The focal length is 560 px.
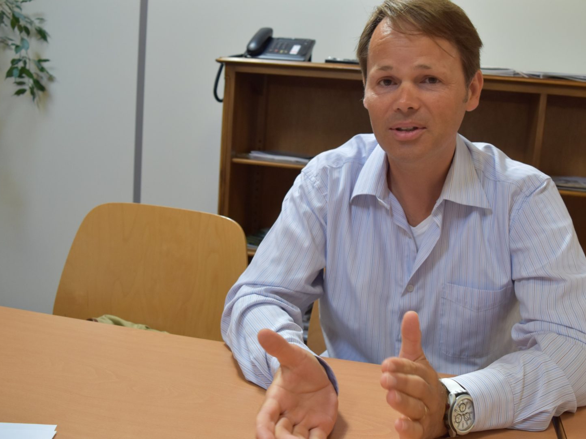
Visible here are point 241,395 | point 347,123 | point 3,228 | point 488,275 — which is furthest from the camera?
point 3,228

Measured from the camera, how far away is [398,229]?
1270 millimetres

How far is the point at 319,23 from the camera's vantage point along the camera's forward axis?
260 cm

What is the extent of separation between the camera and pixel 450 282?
123 cm

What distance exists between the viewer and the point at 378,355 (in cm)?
132

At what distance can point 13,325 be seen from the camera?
3.73 feet

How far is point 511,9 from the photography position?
2425 millimetres

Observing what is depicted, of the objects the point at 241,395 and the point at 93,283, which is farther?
the point at 93,283

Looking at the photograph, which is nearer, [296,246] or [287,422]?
[287,422]

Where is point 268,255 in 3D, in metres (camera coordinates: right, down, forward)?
(-0.05, 0.08, 1.22)

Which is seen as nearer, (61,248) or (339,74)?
(339,74)

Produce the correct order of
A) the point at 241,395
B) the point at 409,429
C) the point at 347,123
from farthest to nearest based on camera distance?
the point at 347,123 → the point at 241,395 → the point at 409,429

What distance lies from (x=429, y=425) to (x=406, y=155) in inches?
24.0

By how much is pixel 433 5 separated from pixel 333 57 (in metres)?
1.37

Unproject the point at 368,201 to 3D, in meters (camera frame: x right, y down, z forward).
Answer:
(0.17, -0.04, 1.30)

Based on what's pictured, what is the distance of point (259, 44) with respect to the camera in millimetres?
2391

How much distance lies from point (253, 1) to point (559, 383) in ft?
7.43

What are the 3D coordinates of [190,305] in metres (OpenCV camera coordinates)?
(-0.26, 0.22, 1.47)

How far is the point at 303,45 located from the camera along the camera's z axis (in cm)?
240

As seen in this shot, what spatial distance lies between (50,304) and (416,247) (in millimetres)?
2485

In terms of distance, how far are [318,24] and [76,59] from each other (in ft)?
4.10

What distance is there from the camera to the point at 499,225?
1.21 m

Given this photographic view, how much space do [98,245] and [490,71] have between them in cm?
154
